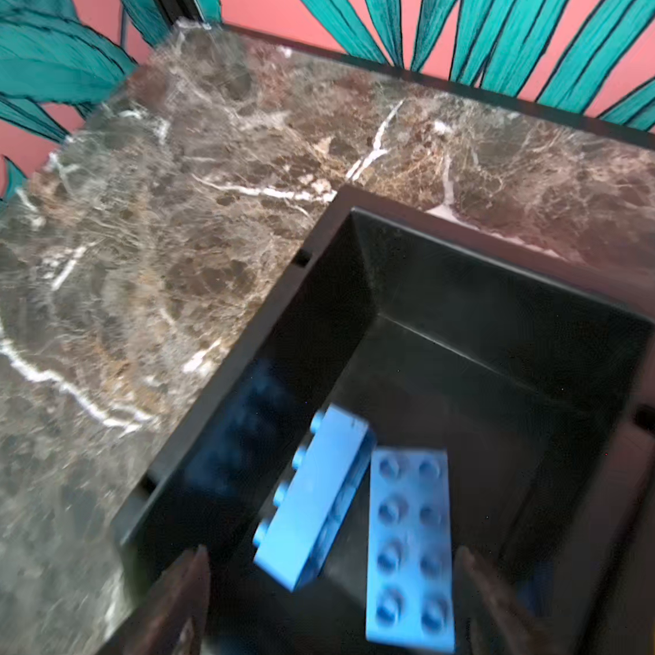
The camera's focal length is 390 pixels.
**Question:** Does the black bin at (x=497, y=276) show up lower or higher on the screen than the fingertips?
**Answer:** higher

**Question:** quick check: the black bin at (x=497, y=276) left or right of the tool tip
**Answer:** right

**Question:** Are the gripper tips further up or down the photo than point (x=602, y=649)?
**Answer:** up

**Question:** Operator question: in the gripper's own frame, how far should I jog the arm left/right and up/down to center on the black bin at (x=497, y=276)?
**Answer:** right 58 mm, up 49 mm

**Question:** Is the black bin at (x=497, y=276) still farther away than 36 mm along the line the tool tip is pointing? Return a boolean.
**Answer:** true

